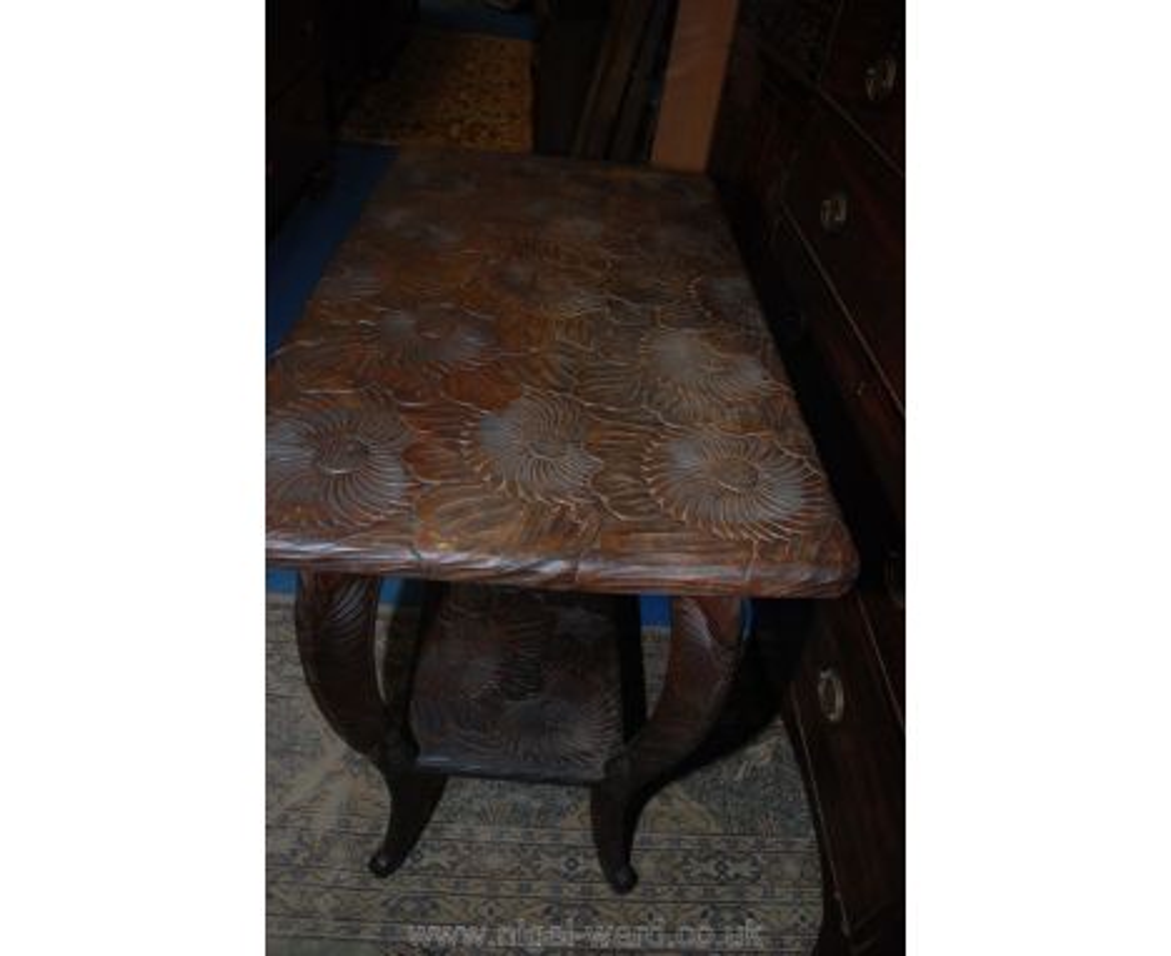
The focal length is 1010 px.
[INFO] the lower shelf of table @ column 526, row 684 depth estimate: 5 feet
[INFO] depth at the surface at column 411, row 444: 4 feet
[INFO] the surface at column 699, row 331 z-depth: 5 feet
